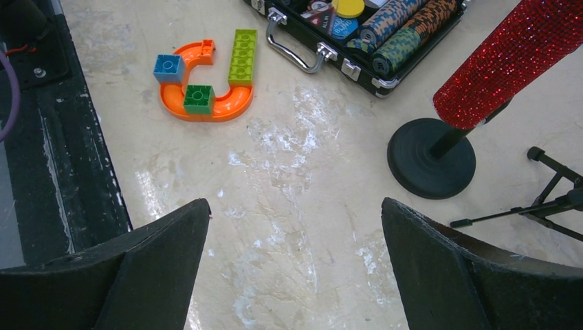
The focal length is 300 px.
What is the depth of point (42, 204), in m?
0.348
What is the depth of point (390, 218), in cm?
13.3
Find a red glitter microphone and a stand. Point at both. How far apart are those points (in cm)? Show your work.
Red glitter microphone: pixel (537, 34), depth ~ 15.8 cm
Stand: pixel (430, 150), depth ~ 37.3 cm
Difference in the image plane ~ 6.2 cm
Depth difference = 37.3 - 15.8 = 21.5 cm
Distance = sqrt(difference in the image plane**2 + depth difference**2) = sqrt(6.2**2 + 21.5**2) = 22.4 cm
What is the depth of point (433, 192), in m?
0.359
